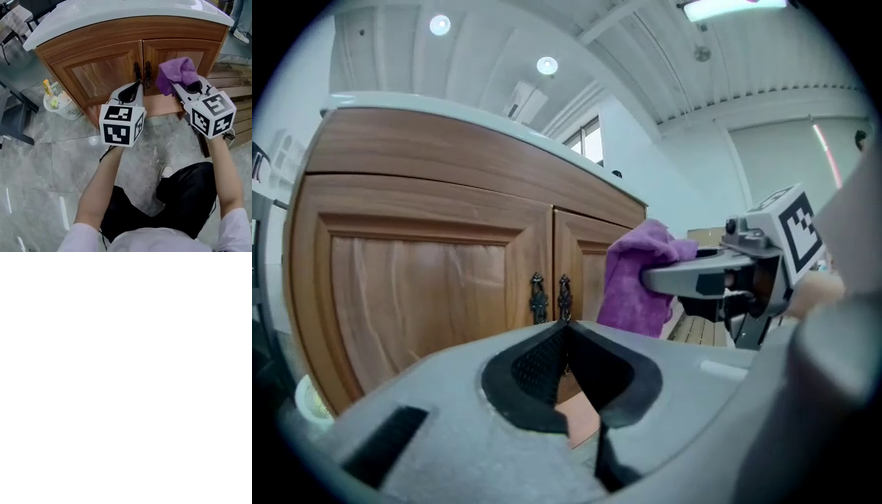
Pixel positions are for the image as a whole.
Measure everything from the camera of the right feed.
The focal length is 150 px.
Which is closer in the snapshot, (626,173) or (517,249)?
(517,249)

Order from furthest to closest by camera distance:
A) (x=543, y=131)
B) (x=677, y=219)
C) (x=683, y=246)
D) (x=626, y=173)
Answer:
(x=543, y=131), (x=626, y=173), (x=677, y=219), (x=683, y=246)

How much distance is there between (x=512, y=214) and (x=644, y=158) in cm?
303.9

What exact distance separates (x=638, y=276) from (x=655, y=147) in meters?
3.057

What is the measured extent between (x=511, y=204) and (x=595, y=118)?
5.321 m

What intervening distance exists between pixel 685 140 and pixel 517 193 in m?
3.007

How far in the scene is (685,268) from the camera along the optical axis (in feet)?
0.353

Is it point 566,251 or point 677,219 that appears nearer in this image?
point 566,251

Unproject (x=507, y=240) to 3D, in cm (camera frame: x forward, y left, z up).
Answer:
(14.2, 5.9, 0.8)

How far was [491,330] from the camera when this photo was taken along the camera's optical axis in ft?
0.420

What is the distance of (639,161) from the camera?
2355mm

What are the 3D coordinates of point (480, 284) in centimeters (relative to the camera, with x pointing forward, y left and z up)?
(12.6, 8.0, -3.3)

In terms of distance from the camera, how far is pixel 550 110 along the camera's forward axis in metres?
3.712

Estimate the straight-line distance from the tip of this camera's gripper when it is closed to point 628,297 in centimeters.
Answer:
6.4

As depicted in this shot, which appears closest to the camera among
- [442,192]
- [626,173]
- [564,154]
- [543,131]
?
[442,192]

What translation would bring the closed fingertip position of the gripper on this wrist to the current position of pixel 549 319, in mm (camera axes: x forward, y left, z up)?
(51, 28, -28)

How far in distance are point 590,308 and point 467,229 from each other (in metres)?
0.194

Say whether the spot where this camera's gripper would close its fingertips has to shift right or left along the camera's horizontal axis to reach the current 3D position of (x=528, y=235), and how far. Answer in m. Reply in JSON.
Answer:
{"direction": "left", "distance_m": 0.049}

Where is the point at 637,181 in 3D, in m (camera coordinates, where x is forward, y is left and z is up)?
(2.397, -1.261, 1.209)

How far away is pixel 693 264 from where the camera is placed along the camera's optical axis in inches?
4.26

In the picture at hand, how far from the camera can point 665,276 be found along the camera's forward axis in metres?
0.120

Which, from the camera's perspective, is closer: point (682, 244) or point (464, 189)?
point (464, 189)

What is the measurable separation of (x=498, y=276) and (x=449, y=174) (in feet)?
0.349

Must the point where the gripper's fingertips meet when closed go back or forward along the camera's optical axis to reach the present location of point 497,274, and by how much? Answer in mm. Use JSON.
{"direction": "forward", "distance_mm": 27}

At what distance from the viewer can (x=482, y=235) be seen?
0.127 metres

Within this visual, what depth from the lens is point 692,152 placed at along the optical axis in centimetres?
164.4

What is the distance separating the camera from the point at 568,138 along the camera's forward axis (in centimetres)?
457.3
